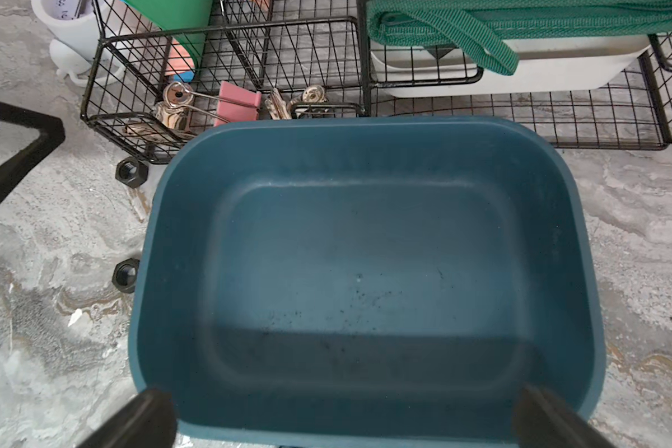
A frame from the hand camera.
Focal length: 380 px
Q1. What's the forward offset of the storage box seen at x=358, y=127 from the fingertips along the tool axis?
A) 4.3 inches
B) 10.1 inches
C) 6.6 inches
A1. C

